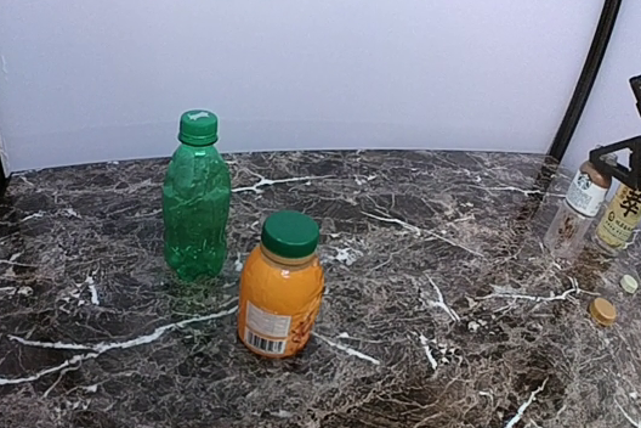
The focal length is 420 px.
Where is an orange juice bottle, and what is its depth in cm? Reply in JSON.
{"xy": [282, 292], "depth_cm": 29.1}
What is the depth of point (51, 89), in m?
0.489
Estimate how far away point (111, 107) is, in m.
0.538
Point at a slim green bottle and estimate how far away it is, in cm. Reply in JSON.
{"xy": [197, 201], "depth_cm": 33.2}
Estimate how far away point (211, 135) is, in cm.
31.7
